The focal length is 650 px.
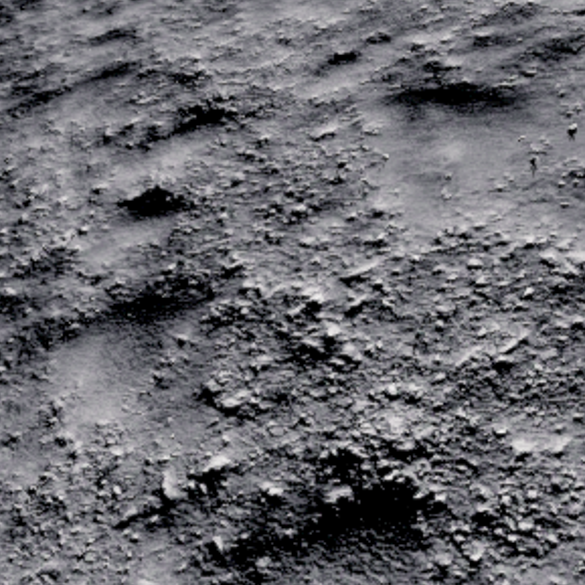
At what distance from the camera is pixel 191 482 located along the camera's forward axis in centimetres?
340

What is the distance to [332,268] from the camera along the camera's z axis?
394 centimetres

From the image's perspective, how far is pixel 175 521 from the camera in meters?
3.30

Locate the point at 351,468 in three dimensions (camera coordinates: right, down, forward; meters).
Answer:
(0.29, 0.80, 3.01)

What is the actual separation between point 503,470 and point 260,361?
1.54 metres

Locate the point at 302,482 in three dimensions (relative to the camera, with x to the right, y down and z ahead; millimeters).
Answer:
(77, 871, 3090)

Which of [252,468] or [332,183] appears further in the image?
[332,183]

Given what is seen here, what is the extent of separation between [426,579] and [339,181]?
273 centimetres

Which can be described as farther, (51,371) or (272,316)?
(51,371)

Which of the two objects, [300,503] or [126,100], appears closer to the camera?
[300,503]

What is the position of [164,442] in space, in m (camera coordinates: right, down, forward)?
(-0.62, 0.77, 3.66)

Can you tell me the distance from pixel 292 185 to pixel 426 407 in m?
2.22

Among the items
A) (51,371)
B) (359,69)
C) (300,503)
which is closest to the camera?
(300,503)

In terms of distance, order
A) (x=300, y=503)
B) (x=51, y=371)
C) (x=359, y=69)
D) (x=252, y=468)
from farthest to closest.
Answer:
(x=359, y=69) → (x=51, y=371) → (x=252, y=468) → (x=300, y=503)

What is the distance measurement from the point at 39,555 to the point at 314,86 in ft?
12.7

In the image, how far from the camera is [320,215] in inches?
170

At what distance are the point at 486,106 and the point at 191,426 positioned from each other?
111 inches

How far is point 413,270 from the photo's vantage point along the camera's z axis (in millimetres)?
3626

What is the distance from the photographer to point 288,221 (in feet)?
14.6

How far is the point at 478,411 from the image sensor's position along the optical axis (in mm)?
2874

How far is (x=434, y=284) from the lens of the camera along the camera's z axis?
349cm

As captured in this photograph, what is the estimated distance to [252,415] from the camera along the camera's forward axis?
11.5ft

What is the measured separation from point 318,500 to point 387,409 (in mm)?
510
